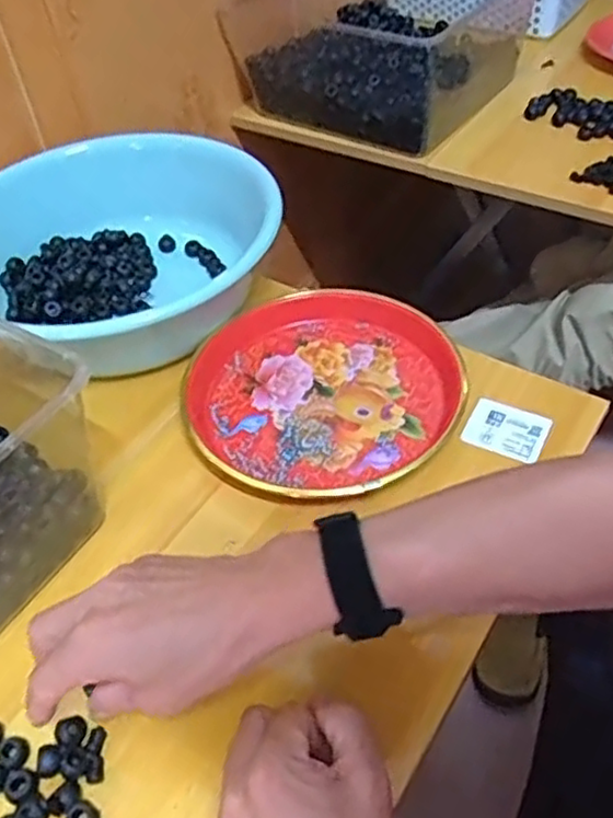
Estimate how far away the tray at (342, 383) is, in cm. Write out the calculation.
Edges: (182, 392), (466, 392)
Actual size ≈ 23.2 cm
Apparent size = 466 - 182 = 284 px
Focal length ≈ 750 px
Depth = focal length * actual size / apparent size = 750 * 23.2 / 284 = 61.3 cm
